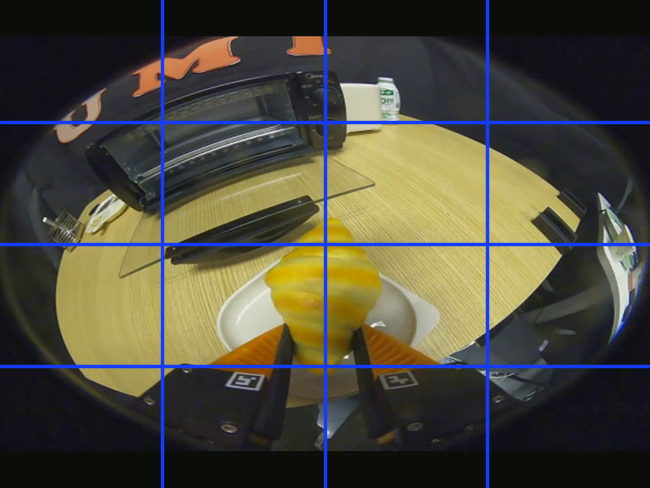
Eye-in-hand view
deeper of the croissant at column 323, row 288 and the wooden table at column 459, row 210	wooden table
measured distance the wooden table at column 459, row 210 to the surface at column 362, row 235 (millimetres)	135
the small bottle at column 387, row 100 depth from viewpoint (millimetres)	426
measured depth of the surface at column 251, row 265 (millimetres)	212
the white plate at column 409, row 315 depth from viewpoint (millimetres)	157
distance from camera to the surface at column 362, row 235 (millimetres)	222
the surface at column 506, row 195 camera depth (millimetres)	251
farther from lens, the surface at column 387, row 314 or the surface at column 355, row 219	surface at column 355, row 219
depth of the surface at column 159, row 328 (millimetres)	168
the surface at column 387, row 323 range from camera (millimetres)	158
